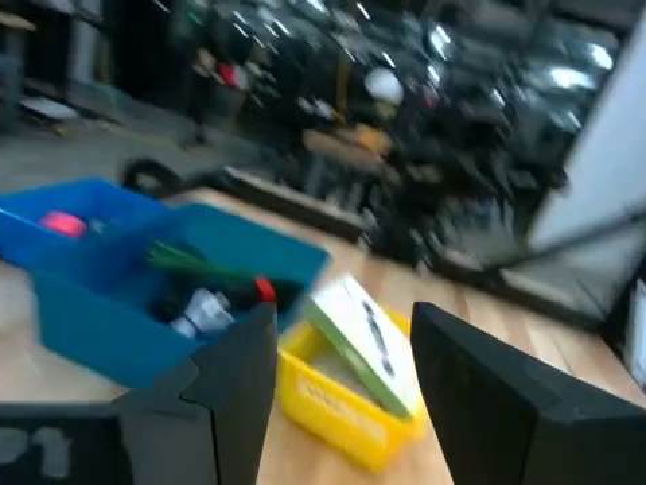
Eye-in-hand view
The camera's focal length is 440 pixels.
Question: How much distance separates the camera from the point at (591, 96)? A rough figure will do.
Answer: Estimated at 3.4 m.

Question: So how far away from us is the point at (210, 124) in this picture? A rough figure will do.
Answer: Roughly 4.1 m.

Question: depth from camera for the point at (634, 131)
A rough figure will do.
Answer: I'd estimate 3.3 m.

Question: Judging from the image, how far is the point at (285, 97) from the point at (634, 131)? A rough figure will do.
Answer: Somewhere around 2.7 m.

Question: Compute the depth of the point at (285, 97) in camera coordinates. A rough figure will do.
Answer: 3.7 m from the camera.

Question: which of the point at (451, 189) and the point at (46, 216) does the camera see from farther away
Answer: The farther one is the point at (451, 189).

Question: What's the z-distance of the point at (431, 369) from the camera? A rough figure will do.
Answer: Its depth is about 0.1 m.

